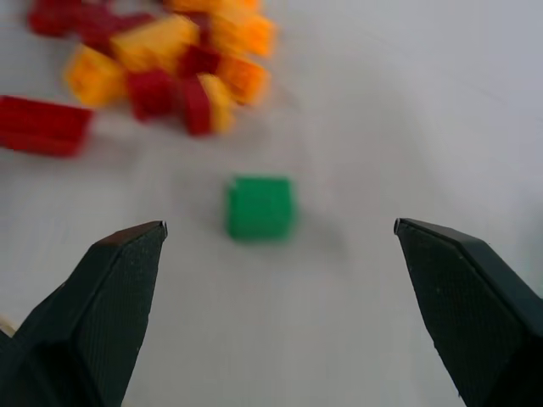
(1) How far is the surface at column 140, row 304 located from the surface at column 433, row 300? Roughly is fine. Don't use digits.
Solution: seven centimetres
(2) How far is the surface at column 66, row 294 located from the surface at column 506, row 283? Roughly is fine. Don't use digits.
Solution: eight centimetres
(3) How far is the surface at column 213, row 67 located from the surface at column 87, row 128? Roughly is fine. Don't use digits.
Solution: eleven centimetres
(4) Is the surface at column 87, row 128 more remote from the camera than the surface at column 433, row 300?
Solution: yes
